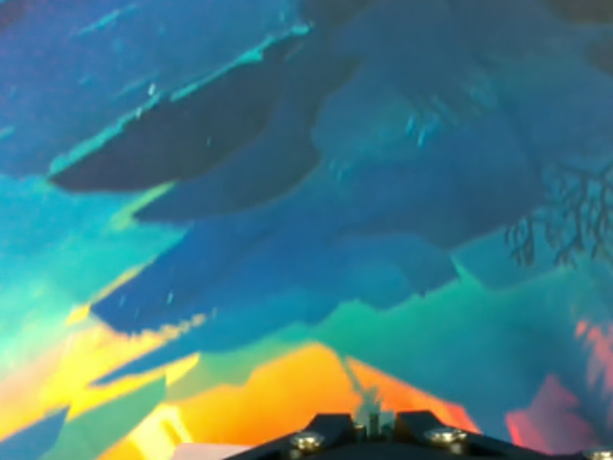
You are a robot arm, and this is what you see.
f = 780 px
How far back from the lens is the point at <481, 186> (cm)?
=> around 31.4 centimeters
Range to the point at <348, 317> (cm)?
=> around 32.1 centimeters
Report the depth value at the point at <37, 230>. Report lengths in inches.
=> around 12.3 inches
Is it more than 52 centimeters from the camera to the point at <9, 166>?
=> no
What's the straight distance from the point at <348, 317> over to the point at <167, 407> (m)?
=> around 0.082 meters
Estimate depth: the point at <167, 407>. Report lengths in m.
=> around 0.326 meters
